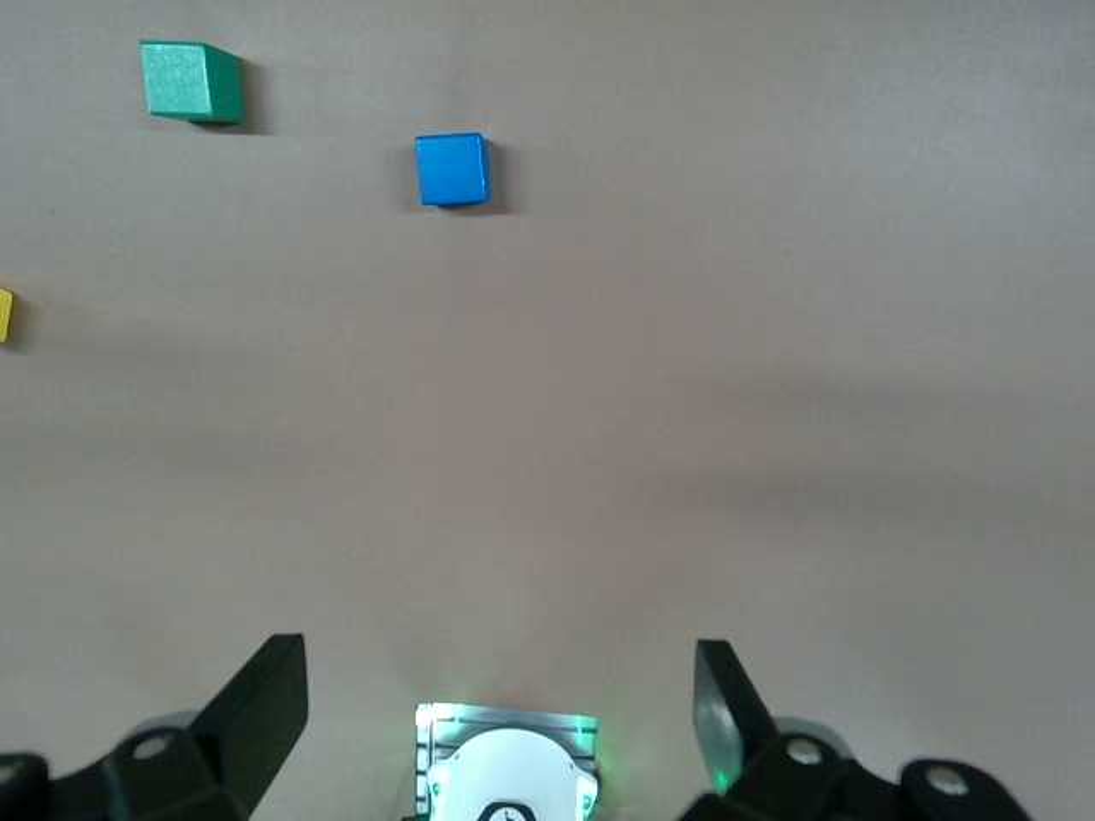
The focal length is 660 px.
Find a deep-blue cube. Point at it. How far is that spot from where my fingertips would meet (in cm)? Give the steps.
Where the fingertips would meet: at (508, 654), depth ≈ 16.4 cm
Deep-blue cube: at (454, 166), depth ≈ 50.0 cm
Ahead = object depth - fingertip depth = 50.0 - 16.4 = 33.6 cm
Right of the fingertips ≈ -6.3 cm
Down from the fingertips ≈ -24.6 cm
Total distance = sqrt(ahead^2 + right^2 + down^2) = sqrt(33.6^2 + (-6.3)^2 + (-24.6)^2) = 42.1 cm
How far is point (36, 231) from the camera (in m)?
0.567
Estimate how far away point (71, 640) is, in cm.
70.0
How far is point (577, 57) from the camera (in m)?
0.515
